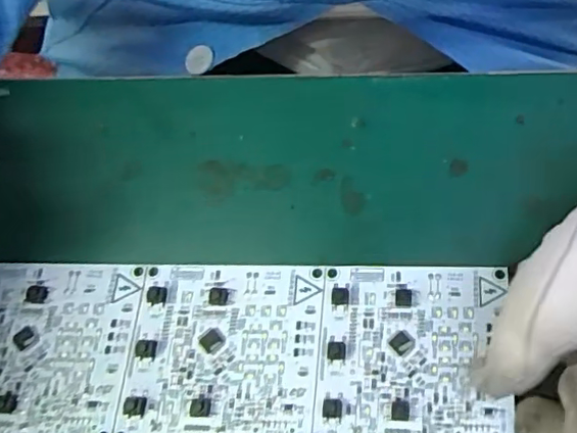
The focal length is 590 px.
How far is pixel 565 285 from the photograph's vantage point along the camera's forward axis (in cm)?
15.4

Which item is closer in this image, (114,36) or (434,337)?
(434,337)

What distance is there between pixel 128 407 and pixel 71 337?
0.126 ft

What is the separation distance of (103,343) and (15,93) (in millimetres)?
110

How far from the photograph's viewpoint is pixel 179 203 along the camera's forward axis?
0.26 meters

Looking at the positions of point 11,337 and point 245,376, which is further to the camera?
point 11,337

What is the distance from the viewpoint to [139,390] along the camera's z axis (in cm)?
23.1

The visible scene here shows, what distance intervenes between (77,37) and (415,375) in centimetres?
36.6

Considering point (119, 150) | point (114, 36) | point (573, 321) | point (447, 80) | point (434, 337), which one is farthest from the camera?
point (114, 36)

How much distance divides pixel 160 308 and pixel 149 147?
6.8 cm

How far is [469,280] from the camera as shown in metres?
0.22

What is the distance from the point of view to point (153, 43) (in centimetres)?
41.8

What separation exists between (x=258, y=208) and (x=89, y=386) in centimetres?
8.9

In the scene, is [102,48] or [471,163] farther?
[102,48]

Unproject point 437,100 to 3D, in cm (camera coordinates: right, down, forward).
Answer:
(6.3, -4.8, 23.8)

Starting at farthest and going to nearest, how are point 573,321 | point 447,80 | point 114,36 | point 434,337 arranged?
1. point 114,36
2. point 447,80
3. point 434,337
4. point 573,321

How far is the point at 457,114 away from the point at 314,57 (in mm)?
169

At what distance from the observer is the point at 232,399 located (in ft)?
0.73

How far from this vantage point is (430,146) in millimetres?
235

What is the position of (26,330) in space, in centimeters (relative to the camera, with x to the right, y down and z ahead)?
(-9.6, 4.3, 25.0)

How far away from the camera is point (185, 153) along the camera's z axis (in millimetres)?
262

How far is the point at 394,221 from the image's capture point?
23.2 centimetres

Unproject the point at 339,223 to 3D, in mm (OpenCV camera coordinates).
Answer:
(22, 3, 238)
